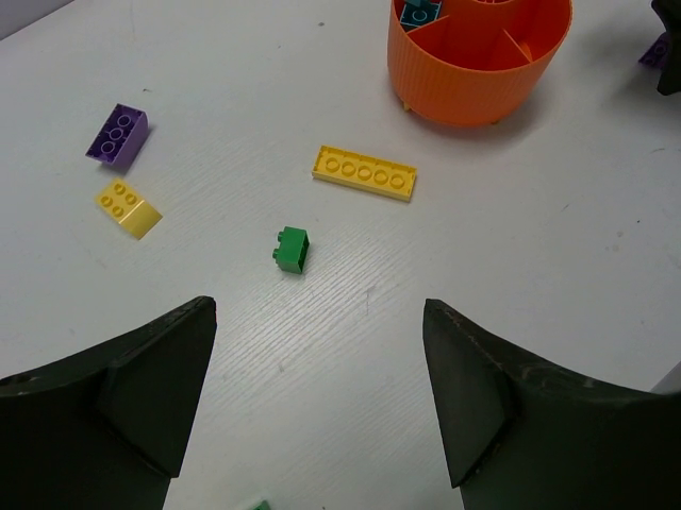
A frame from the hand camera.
<question>Which way would you flick the yellow lego at (384, 177), right or left from the camera's view, to shrink its gap to the purple lego at (121, 137)?</question>
<answer>left</answer>
<question>After turning this image a quarter turn counterclockwise, is the purple lego at (121, 137) below or above the small green lego at (289, 255)?</question>
<answer>below</answer>
